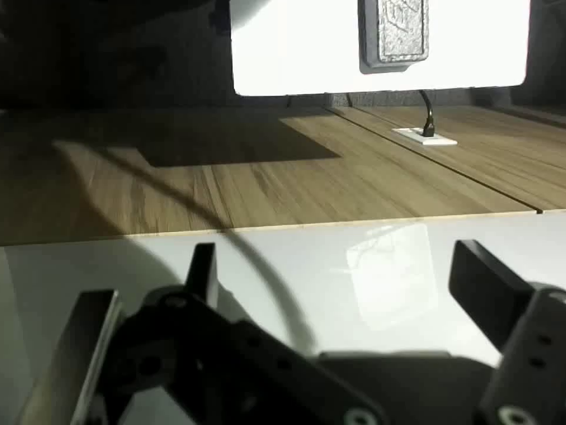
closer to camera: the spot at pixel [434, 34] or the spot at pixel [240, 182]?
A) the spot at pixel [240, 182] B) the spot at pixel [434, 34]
B

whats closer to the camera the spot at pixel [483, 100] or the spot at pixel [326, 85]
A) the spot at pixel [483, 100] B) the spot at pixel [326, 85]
B

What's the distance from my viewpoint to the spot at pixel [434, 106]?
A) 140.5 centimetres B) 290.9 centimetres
A

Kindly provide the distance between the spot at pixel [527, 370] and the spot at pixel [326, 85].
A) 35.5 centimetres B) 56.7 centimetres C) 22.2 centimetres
A

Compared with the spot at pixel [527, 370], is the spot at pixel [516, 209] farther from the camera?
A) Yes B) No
A

